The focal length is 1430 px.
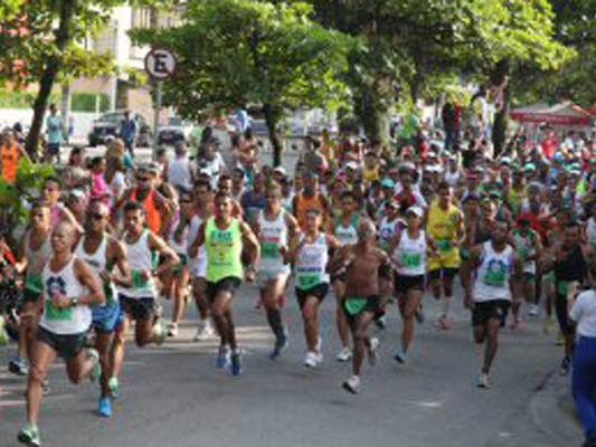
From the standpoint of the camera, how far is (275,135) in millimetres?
25846

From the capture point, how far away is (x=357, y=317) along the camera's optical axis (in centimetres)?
1314

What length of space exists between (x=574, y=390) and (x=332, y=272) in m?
3.28

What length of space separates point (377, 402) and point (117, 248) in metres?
2.84

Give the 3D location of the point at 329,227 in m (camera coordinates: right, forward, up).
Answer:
(0.39, 17.75, -0.05)

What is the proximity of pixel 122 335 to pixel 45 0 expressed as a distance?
18295 mm

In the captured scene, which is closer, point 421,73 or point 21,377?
point 21,377

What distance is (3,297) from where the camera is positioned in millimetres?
14153

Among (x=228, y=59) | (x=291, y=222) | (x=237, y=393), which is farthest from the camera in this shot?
(x=228, y=59)

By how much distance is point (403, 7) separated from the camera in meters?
28.8

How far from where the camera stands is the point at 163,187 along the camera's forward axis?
17320mm

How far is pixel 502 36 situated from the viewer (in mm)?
30013

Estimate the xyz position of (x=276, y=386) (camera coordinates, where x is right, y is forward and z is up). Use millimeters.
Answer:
(-194, 13040, -1486)

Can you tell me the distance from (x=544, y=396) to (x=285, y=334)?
3029mm

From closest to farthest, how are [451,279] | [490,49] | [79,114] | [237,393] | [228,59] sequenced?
[237,393]
[451,279]
[228,59]
[490,49]
[79,114]

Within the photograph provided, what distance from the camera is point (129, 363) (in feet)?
45.4

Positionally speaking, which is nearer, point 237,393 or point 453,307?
point 237,393

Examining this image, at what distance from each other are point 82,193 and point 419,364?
394 cm

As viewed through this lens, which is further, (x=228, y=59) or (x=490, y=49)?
(x=490, y=49)

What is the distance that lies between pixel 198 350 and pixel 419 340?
3.15 meters

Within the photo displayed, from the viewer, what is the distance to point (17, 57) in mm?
28884

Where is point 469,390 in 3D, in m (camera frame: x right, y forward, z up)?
(1.65, 13.74, -1.61)

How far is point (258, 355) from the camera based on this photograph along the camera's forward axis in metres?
14.7
